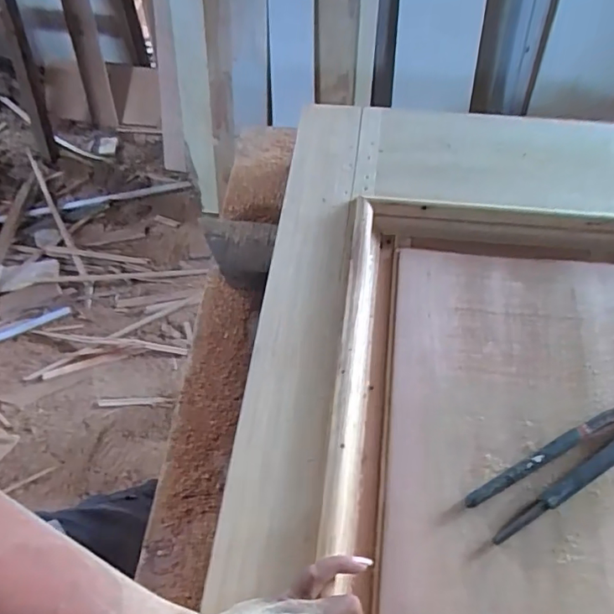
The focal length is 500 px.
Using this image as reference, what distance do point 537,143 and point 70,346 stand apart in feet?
4.49

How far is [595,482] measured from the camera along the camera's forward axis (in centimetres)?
43.7

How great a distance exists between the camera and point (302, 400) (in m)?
0.48

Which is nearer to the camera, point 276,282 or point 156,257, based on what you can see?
point 276,282

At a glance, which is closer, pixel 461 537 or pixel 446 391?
pixel 461 537

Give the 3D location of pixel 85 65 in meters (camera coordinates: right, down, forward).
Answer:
(-0.903, -0.984, 2.171)

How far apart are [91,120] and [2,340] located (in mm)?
1069

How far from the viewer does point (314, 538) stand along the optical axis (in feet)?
1.34

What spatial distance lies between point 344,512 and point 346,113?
20.47 inches

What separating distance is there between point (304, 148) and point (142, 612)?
21.59 inches

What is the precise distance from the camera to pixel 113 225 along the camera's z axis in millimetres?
1828

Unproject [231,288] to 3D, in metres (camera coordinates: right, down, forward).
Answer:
(-0.097, -0.024, 0.663)

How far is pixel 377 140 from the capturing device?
0.66 meters

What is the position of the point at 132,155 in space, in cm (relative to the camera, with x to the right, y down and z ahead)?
(-65.0, -56.4, 195.8)

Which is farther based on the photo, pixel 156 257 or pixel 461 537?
pixel 156 257

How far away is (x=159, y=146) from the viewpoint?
1951 millimetres

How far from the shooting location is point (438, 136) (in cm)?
64.9

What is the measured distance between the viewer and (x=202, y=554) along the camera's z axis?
0.51 meters

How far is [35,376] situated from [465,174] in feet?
4.53

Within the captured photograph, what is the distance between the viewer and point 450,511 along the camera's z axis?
1.444ft

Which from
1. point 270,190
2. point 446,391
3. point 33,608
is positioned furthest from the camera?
point 270,190

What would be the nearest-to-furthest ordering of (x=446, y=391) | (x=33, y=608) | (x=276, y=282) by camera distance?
(x=33, y=608), (x=446, y=391), (x=276, y=282)

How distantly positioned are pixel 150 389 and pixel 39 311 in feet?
1.54
